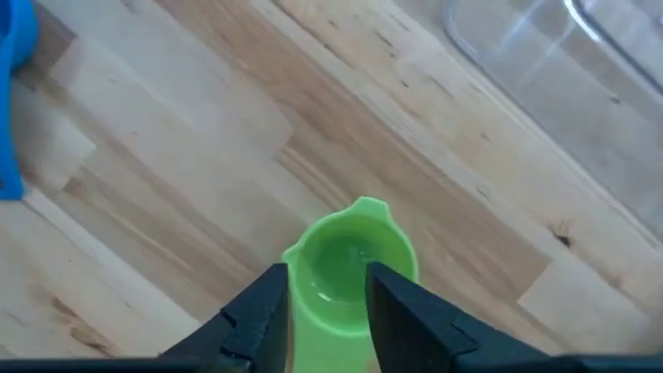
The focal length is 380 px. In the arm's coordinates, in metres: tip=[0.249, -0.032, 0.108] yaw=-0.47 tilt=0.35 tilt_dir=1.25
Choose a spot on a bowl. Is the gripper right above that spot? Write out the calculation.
Bowl: pixel (349, 277)
Going straight down, the gripper lands at: (323, 244)
Offset right in the picture ~ 0.016 m
Offset up in the picture ~ -0.021 m
Picture right, in the arm's axes = (cos(yaw), sin(yaw)) = (cos(-0.47), sin(-0.47)) = (0.892, -0.453)
Picture up, in the arm's axes = (-sin(yaw), cos(yaw)) = (0.453, 0.892)
Move = offset right * picture right + offset up * picture up = 0.016 * (0.892, -0.453) + (-0.021) * (0.453, 0.892) = (0.005, -0.026) m
Goal = tip + move = (0.249, -0.032) + (0.005, -0.026) = (0.254, -0.058) m
Distance to move = sqrt(0.005**2 + (-0.026)**2) = 0.026 m
Lined up (within 0.02 m)? 0.026 >= 0.02, so no
